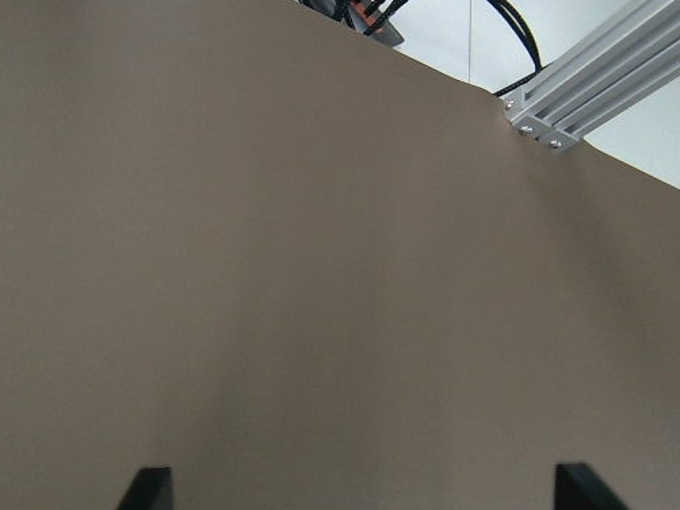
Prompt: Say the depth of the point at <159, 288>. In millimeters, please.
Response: 343 mm

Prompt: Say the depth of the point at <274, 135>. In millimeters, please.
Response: 427 mm

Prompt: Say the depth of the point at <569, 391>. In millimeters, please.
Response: 473 mm

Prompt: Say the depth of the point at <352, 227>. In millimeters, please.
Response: 430 mm

